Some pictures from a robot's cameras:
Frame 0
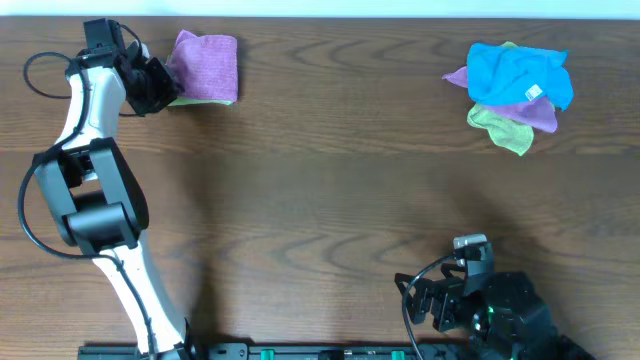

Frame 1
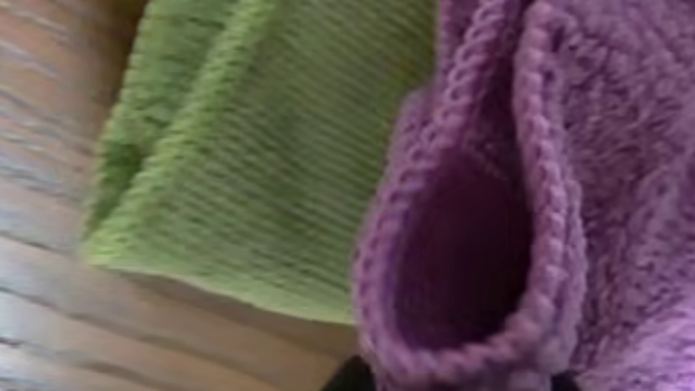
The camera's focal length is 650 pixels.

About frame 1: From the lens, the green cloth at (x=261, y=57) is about 10.2 cm away.
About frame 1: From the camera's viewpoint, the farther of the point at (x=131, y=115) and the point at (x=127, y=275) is the point at (x=127, y=275).
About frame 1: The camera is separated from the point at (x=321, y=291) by 11.6 cm.
